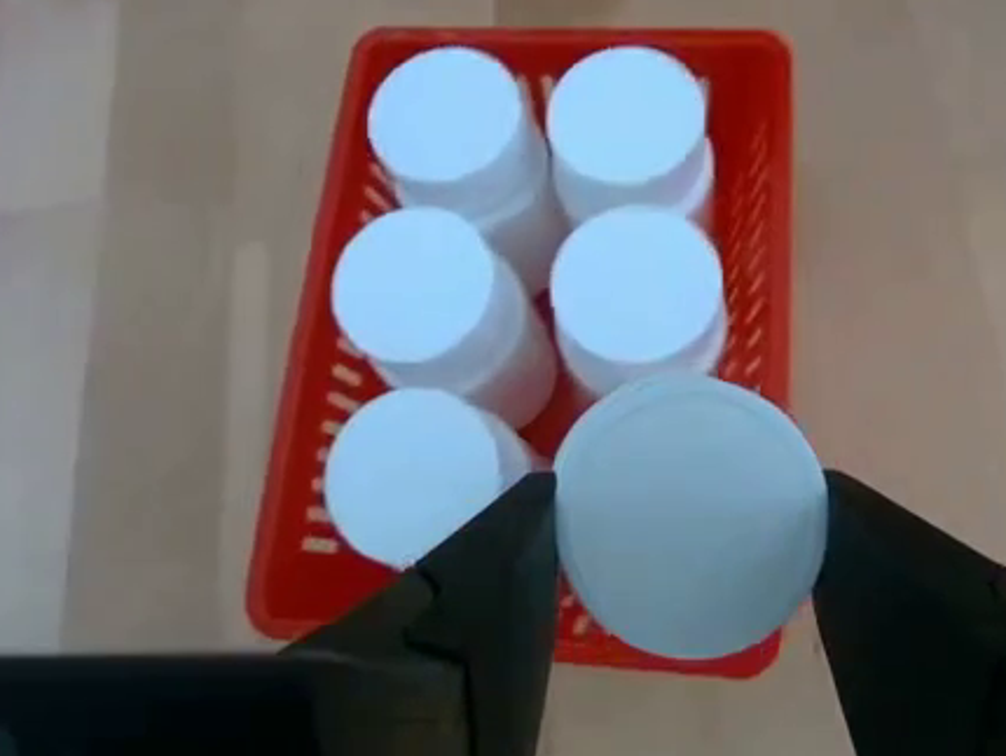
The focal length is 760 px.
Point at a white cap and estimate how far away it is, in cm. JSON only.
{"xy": [691, 502], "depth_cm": 10.1}
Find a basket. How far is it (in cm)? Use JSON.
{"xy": [312, 579], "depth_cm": 17.0}
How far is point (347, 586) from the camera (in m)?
0.17
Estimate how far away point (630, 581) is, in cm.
10.0
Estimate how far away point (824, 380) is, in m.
0.22
